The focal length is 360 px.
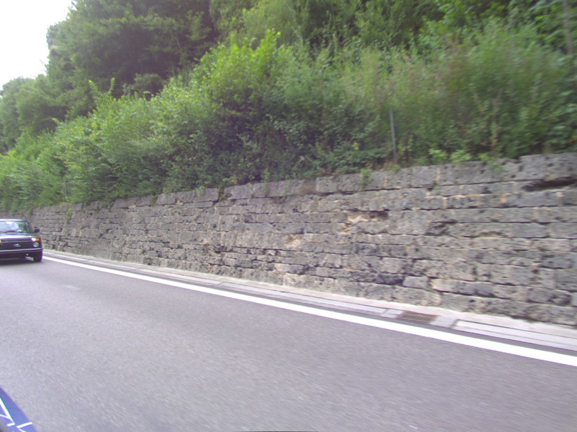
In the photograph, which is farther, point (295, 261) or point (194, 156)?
point (194, 156)

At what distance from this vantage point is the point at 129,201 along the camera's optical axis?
43.1 ft

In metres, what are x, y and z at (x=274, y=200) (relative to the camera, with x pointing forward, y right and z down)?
(8.43, -0.33, -0.35)

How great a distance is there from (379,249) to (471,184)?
5.79 feet

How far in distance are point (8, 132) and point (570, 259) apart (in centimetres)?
7555

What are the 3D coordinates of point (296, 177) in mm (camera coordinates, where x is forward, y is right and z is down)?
(7939, 179, -822)

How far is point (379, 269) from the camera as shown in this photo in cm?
619

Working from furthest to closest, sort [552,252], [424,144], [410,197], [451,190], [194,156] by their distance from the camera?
[194,156], [424,144], [410,197], [451,190], [552,252]

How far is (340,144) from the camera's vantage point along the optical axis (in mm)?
8117

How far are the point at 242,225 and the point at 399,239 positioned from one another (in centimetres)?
393

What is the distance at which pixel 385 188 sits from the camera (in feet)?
21.4

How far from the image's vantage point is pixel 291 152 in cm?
829

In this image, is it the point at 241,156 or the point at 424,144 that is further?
the point at 241,156

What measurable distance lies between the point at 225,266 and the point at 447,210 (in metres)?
5.26

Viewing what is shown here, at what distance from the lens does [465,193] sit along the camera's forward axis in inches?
222

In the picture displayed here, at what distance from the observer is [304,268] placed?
7196 mm

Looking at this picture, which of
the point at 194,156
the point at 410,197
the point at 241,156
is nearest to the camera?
the point at 410,197

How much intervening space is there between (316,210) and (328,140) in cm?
171

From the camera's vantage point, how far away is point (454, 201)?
576cm

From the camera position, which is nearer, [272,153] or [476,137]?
[476,137]

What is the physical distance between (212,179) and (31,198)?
18.5 meters

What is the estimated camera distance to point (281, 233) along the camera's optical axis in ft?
25.7

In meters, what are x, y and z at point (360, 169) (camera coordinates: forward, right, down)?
(7.19, 1.43, -0.91)
